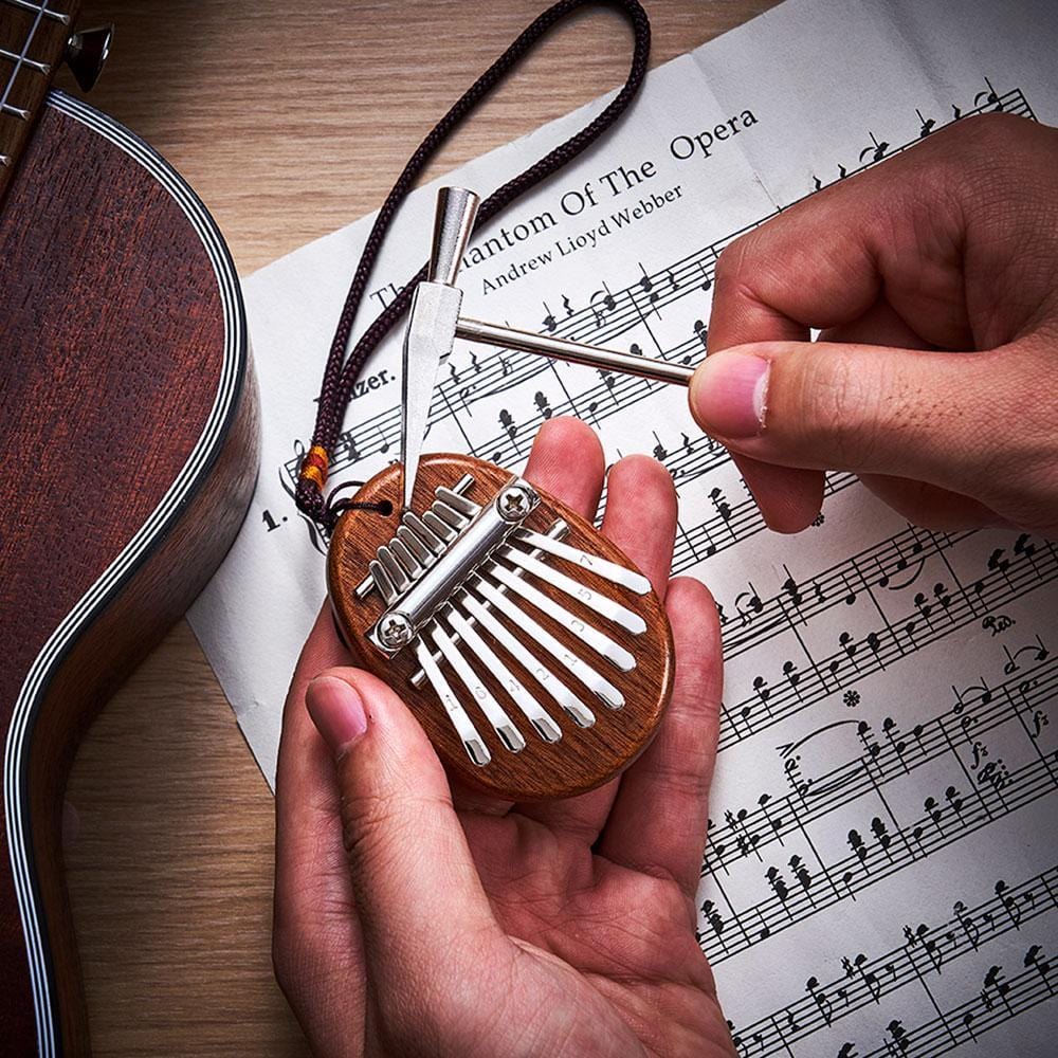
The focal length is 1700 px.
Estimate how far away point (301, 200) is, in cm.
42.9
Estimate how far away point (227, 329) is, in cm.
38.0
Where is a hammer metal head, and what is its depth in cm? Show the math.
Position in the image: (433, 324)
Edge pixels: (404, 508), (458, 187)
Size in the image = sqrt((458 - 404)^2 + (508 - 187)^2) = 326 px
True size ≈ 6.7 cm
Depth = focal length * true size / size in the image = 1700 * 6.7 / 326 = 34.9 cm
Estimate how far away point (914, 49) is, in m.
0.44
